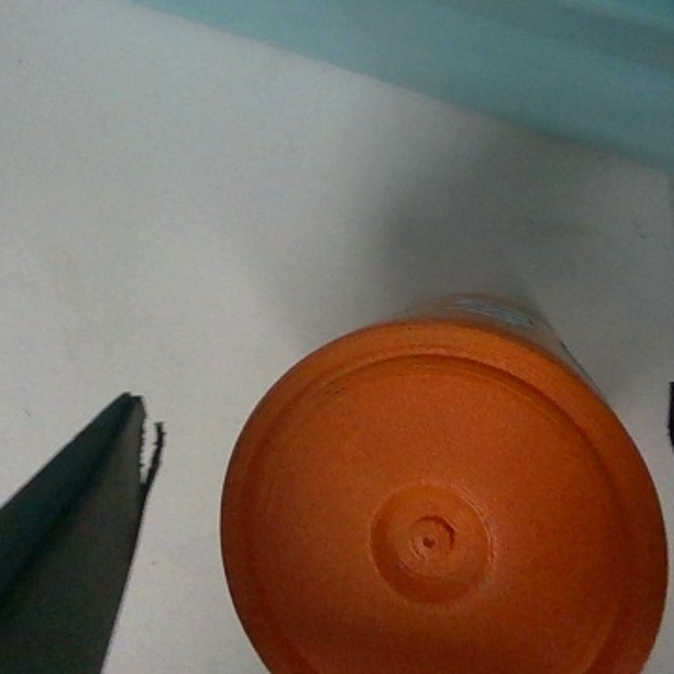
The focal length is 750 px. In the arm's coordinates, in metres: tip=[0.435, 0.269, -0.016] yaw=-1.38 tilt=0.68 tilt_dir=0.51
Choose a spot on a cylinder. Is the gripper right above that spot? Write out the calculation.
Cylinder: pixel (440, 525)
Going straight down, the gripper lands at: (378, 400)
Error right in the image ~ 0.010 m
Error up in the image ~ -0.010 m
Image right, in the arm's axes = (cos(yaw), sin(yaw)) = (cos(-1.38), sin(-1.38)) = (0.190, -0.982)
Image up, in the arm's axes = (-sin(yaw), cos(yaw)) = (0.982, 0.190)
Move = error right * image right + error up * image up = 0.010 * (0.190, -0.982) + (-0.010) * (0.982, 0.190) = (-0.008, -0.012) m
Goal = tip + move = (0.435, 0.269) + (-0.008, -0.012) = (0.427, 0.257) m
Length of the move = sqrt((-0.008)**2 + (-0.012)**2) = 0.014 m
Lined up (within 0.02 m)? 0.014 < 0.02, so yes
